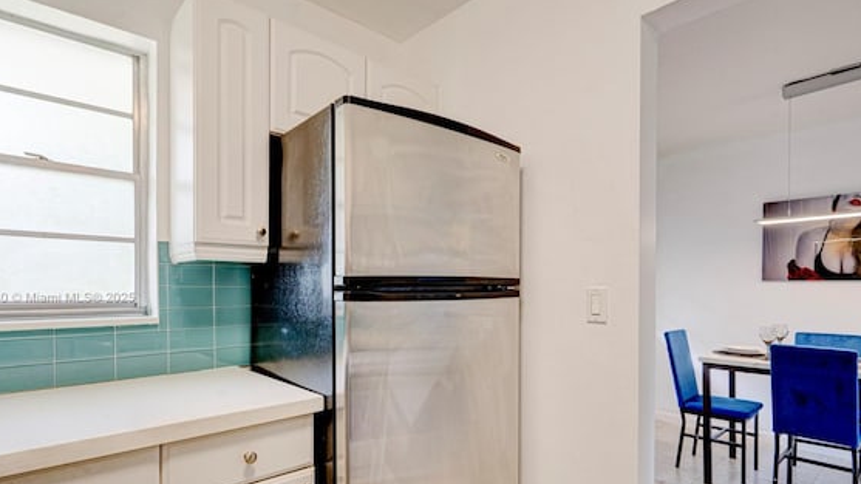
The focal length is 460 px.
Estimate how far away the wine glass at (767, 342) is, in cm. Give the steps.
Opposite edges: (759, 327), (769, 356)
True span ≈ 20.9 cm
Span in the image = sqrt((769 - 759)^2 + (356 - 327)^2) = 31 px
Depth = focal length * true span / span in the image = 460 * 20.9 / 31 = 310.1 cm
